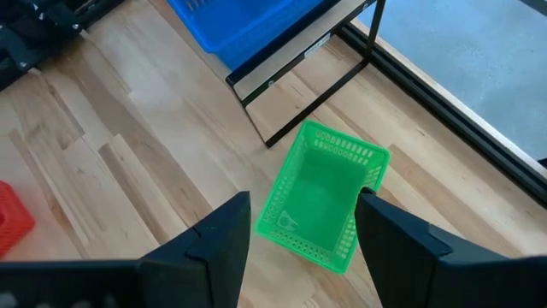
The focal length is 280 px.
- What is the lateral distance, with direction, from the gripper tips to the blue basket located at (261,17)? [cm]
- 2.5 cm left, approximately.
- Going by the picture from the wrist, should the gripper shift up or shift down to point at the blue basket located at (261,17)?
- Up.
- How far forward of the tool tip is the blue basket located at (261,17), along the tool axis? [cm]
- About 14.8 cm.
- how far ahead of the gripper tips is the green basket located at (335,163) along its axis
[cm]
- Approx. 26.4 cm.
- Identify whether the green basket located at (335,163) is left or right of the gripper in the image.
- Right, no doubt.
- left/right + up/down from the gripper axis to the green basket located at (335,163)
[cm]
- You'd move 6.8 cm right and 9.3 cm down.
